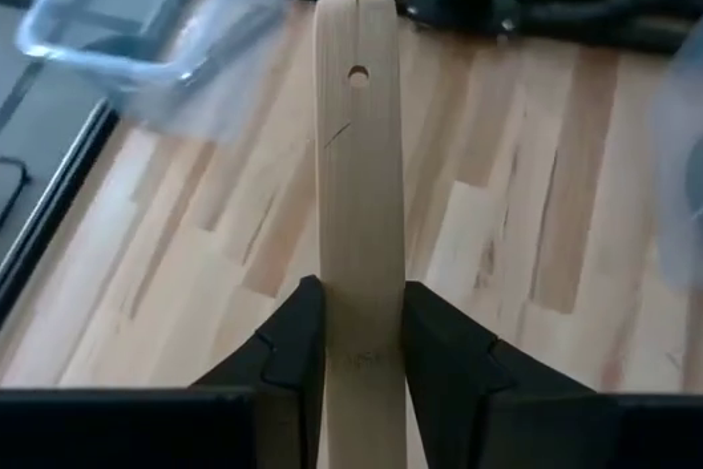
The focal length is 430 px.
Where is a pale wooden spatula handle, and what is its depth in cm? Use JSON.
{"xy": [356, 63], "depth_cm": 9.6}
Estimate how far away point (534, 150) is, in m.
0.442
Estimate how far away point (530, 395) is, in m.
0.056
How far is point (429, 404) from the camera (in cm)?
8.2
